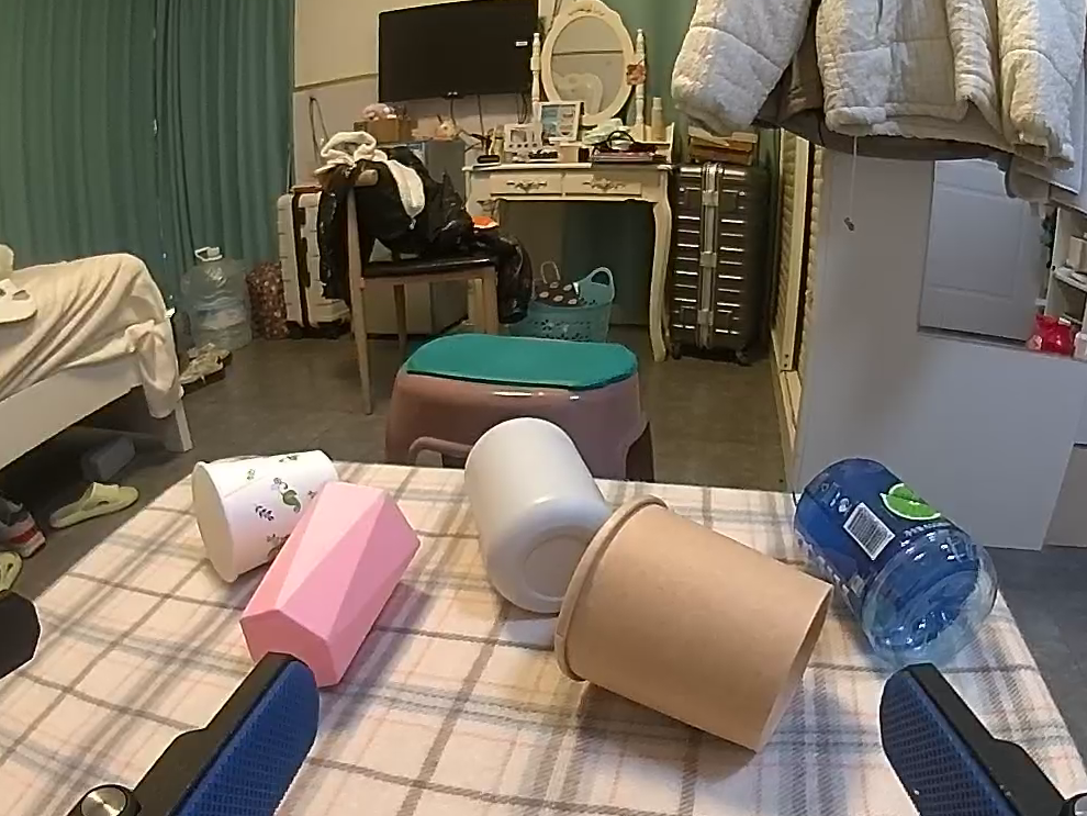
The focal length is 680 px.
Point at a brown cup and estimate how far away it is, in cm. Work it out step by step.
Position in the image: (679, 618)
Endpoints: (575, 573), (806, 665)
Size in pixels = √((806 - 575)² + (665 - 573)²) = 249 px
Real size ≈ 9.2 cm
Distance = focal length · real size / size in pixels = 680 · 9.2 / 249 = 25.1 cm
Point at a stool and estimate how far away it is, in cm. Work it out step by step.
Position in the image: (459, 386)
Endpoints: (392, 394), (642, 412)
Size in pixels = √((642 - 392)² + (412 - 394)²) = 251 px
Real size ≈ 32.4 cm
Distance = focal length · real size / size in pixels = 680 · 32.4 / 251 = 87.8 cm
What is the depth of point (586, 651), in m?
0.255
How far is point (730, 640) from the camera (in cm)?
23.3
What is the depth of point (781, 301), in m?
2.231
